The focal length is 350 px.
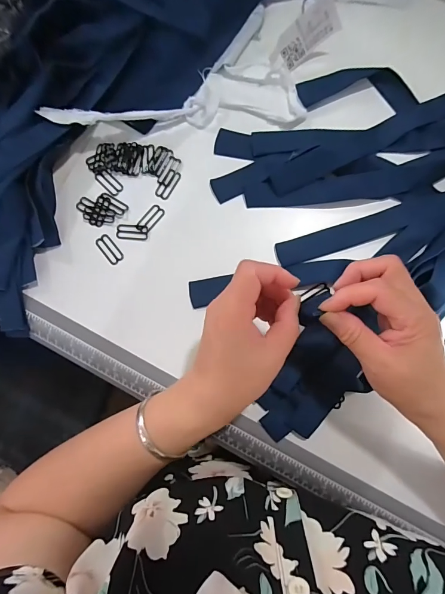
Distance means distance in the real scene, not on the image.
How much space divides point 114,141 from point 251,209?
16.5 cm

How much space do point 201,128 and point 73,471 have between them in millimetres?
348

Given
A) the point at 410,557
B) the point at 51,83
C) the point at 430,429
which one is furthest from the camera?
the point at 51,83

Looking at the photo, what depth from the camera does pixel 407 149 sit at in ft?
1.167

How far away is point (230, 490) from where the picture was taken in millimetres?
266

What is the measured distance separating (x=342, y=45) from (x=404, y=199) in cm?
17.9

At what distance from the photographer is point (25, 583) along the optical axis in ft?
0.680

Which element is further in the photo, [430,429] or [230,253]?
[230,253]

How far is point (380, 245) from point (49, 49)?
1.267ft

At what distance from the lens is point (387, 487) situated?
31.2 centimetres

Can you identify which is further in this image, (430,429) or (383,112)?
(383,112)

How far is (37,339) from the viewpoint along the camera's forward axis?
36.3 cm

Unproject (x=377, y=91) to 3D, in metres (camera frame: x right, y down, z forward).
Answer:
(0.164, -0.219, 0.369)

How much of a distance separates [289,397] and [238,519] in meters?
0.113

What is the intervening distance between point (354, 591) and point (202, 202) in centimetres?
33.3

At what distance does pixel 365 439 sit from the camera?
12.72 inches

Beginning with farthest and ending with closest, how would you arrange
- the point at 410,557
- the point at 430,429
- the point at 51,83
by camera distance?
1. the point at 51,83
2. the point at 430,429
3. the point at 410,557

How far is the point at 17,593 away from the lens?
0.198 metres

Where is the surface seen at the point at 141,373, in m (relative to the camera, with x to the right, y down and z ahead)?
(-0.079, 0.074, 0.339)

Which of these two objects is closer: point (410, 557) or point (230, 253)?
point (410, 557)

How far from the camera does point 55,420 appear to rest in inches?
23.93

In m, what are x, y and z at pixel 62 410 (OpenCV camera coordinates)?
(-0.274, 0.194, 0.596)

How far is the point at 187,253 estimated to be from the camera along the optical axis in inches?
13.98
